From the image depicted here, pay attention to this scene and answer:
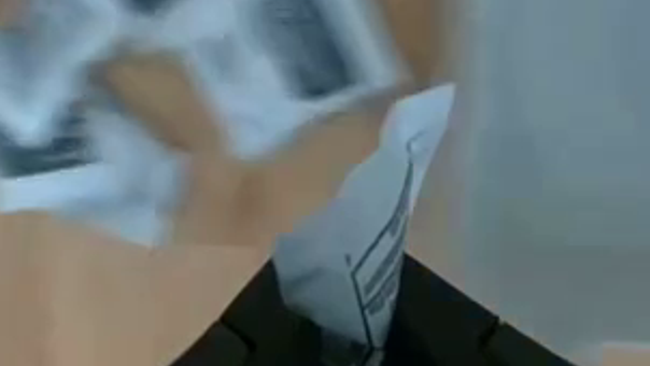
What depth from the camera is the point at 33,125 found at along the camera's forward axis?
20.5 centimetres

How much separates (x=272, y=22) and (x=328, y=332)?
0.14 meters

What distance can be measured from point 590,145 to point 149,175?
0.14 m

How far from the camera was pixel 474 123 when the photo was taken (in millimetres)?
214

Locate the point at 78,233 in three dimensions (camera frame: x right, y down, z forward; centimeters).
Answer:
(-8.3, 1.7, 22.9)

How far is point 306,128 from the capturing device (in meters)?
0.21

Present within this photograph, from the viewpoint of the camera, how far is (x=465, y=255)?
23.0 cm

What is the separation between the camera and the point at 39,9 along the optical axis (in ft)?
0.64

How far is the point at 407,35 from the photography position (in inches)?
8.03

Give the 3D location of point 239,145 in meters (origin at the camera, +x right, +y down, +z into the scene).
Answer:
(-0.027, -0.012, 0.217)

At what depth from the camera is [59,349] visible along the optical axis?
0.25m

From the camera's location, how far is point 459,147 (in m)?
0.22

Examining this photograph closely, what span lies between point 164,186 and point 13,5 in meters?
0.07

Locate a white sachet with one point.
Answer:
[371,235]

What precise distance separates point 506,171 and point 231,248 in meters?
0.09
